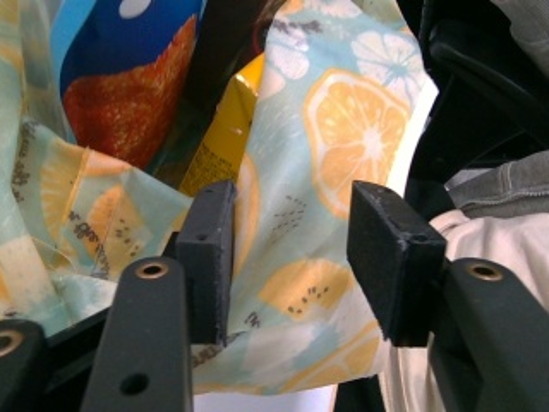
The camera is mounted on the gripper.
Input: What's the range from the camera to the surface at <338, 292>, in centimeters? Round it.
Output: 12 centimeters
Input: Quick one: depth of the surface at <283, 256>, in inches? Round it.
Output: 4 inches
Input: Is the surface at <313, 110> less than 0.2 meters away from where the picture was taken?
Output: yes
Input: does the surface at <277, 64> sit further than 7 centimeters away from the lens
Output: yes
